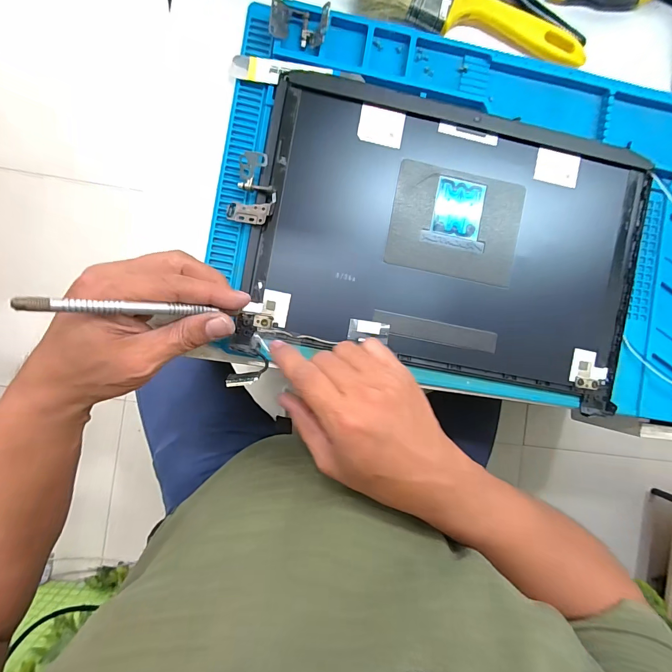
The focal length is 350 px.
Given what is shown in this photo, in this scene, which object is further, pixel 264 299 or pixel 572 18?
pixel 572 18

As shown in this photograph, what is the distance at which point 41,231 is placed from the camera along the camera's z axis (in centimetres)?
115.7

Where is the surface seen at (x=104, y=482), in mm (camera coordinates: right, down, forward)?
(-666, 421, 995)

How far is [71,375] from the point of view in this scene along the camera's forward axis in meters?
0.224

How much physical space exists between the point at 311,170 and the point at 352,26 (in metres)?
0.142

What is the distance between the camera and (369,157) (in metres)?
0.325

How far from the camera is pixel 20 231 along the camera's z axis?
1098mm

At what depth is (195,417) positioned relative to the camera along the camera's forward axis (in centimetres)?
48.6

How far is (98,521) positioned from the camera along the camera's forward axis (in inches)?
39.30

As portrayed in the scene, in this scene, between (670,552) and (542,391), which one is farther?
(670,552)

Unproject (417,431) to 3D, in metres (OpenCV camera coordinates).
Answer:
(0.056, 0.066, 0.243)

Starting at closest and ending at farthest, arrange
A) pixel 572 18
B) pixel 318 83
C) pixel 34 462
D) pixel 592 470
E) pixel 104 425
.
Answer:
pixel 34 462 < pixel 318 83 < pixel 572 18 < pixel 104 425 < pixel 592 470

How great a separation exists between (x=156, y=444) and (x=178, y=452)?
0.154ft

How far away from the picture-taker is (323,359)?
0.263 m

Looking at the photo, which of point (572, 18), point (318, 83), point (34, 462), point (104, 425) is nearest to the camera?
point (34, 462)

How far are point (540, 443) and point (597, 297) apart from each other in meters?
0.939

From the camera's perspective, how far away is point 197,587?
0.204m

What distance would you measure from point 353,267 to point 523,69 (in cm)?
25.6

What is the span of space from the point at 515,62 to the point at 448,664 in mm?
477

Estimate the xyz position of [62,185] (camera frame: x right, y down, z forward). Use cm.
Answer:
(-92.0, -50.2, 118.9)

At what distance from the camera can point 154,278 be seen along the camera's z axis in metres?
0.229

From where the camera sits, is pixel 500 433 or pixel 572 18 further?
pixel 500 433

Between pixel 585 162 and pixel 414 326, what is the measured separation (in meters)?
0.234
